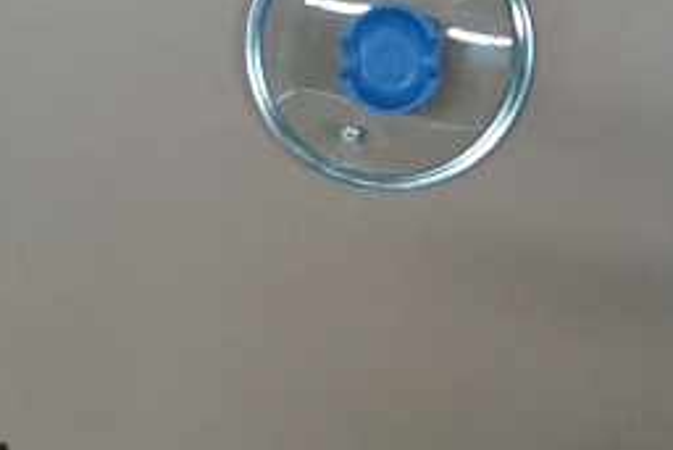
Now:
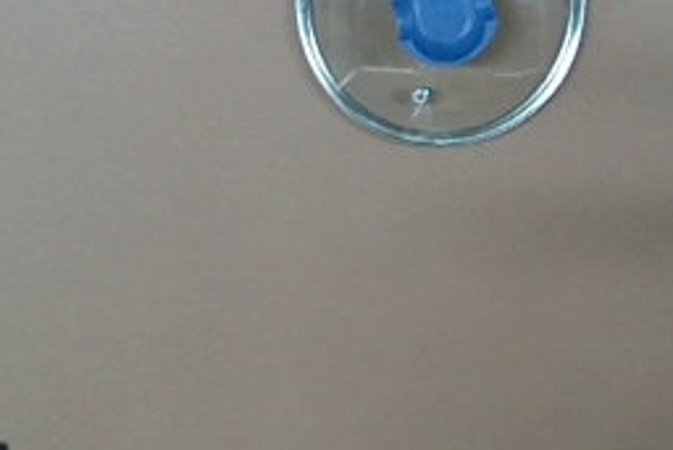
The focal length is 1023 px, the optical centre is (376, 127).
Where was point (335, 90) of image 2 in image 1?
[268, 108]
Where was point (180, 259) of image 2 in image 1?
[80, 238]
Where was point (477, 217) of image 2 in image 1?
[380, 260]
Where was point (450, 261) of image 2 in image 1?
[345, 298]
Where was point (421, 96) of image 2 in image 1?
[351, 134]
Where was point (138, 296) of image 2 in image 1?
[30, 265]
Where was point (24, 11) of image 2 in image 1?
out of view
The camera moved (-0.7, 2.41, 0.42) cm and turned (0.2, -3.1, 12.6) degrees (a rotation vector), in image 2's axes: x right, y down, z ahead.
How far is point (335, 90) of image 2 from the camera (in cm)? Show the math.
Match in image 1: (268, 108)
Lens distortion: small
With the camera's turn undone = (268, 108) rotated by (-0.2, 3.1, -12.6) degrees = (322, 129)
Shift in y = 129 - 90 = 39 px
Pixels from centre = 129 - 127 = 2 px
Depth = (focal length · move down - pixels from centre · move ahead) / shift = (1023 · 2.41 - 2 · 0.42) / 39 = (2465.43 - 0.84) / 39 = 2464.59 / 39 = 63.2 cm
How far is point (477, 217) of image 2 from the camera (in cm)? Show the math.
Match in image 1: (380, 260)
Lens distortion: small
With the camera's turn undone = (380, 260) rotated by (-0.2, 3.1, -12.6) degrees = (464, 254)
Shift in y = 254 - 217 = 37 px
Pixels from centre = 254 - 127 = 127 px
Depth = (focal length · move down - pixels from centre · move ahead) / shift = (1023 · 2.41 - 127 · 0.42) / 37 = (2465.43 - 53.34) / 37 = 2412.09 / 37 = 65.2 cm
